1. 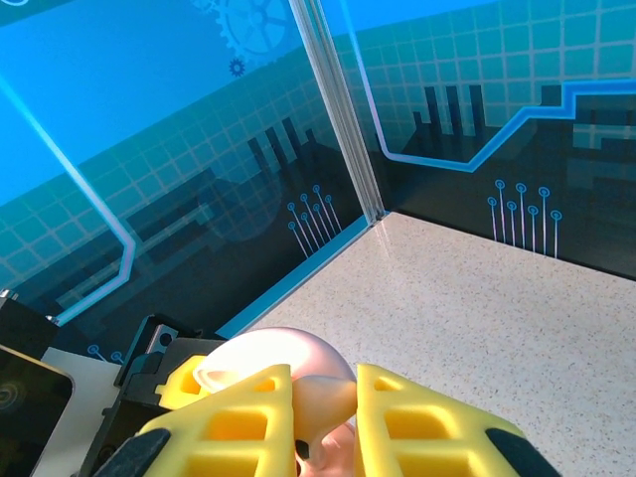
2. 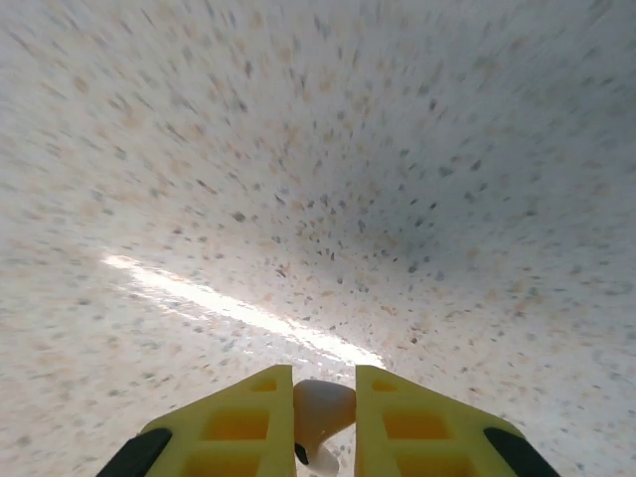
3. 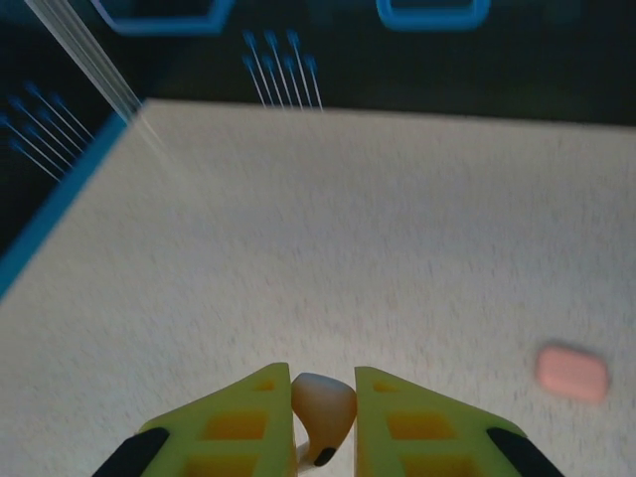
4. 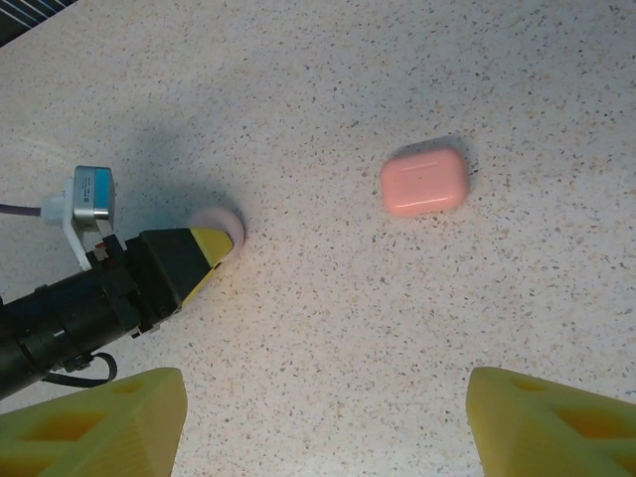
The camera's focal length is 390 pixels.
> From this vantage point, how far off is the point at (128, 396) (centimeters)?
7.5 cm
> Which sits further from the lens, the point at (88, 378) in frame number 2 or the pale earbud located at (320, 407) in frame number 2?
The point at (88, 378) in frame number 2
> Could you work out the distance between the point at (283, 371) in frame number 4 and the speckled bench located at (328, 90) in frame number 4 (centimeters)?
23.8 cm
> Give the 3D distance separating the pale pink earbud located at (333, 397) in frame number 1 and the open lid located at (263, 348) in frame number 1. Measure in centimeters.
2.4 cm
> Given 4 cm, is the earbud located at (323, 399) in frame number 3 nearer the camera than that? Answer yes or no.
No
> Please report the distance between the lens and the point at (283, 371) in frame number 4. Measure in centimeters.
31.6 cm
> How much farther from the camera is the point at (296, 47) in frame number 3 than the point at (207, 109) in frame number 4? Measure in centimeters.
19.3 cm
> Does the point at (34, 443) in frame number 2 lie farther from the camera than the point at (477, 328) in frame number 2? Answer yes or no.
Yes
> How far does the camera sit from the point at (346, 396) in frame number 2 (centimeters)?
9.2 cm
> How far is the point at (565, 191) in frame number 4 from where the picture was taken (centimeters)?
25.1 cm
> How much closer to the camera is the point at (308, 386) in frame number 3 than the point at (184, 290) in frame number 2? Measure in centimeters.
5.4 cm
